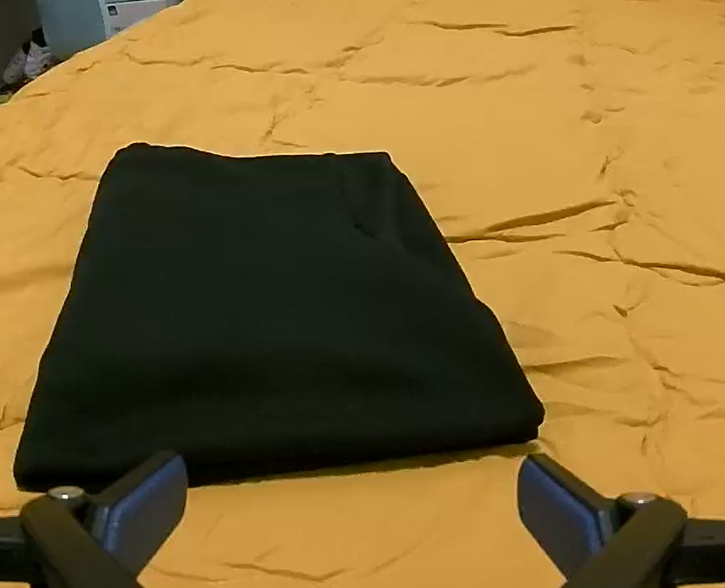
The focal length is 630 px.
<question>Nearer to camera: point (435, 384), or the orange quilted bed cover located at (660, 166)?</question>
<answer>Point (435, 384) is closer to the camera.</answer>
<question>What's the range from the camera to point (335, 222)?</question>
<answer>15.6 in from the camera.</answer>
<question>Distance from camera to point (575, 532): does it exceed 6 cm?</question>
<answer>yep</answer>
